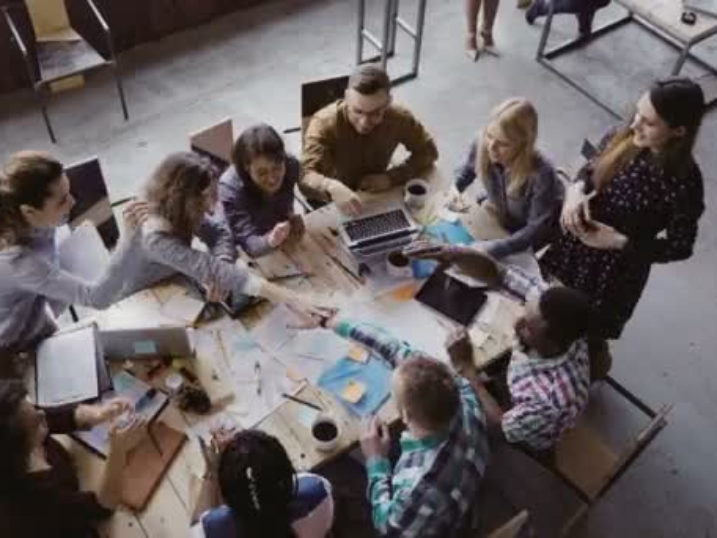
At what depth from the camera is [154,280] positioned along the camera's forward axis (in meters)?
2.71

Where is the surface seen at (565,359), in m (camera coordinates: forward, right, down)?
(2.43, 0.66, 0.29)

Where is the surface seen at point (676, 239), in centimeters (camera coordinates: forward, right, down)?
(274, 115, -11)

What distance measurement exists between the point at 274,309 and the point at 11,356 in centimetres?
97

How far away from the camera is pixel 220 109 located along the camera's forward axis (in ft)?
15.4

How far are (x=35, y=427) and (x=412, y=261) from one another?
1.40 meters

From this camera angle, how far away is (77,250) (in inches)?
111

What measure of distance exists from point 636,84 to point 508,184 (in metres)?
2.66

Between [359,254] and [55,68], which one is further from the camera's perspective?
[55,68]

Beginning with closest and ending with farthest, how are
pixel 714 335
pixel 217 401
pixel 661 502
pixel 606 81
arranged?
pixel 217 401, pixel 661 502, pixel 714 335, pixel 606 81

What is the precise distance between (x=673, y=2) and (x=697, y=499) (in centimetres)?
297

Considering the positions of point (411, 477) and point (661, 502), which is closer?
point (411, 477)

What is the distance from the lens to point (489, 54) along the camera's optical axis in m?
5.26

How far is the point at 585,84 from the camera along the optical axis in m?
5.08

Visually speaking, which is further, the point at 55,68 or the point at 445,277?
the point at 55,68

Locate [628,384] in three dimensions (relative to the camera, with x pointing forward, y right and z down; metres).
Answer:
(3.60, 1.28, 0.55)

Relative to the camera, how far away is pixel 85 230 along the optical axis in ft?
9.49

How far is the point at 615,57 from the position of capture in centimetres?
531

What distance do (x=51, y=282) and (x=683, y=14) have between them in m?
3.90

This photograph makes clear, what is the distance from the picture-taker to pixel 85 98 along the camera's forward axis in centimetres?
468

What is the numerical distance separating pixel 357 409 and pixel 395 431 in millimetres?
268

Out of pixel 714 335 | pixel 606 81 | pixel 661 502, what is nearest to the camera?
pixel 661 502

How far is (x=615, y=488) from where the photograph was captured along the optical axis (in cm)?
324
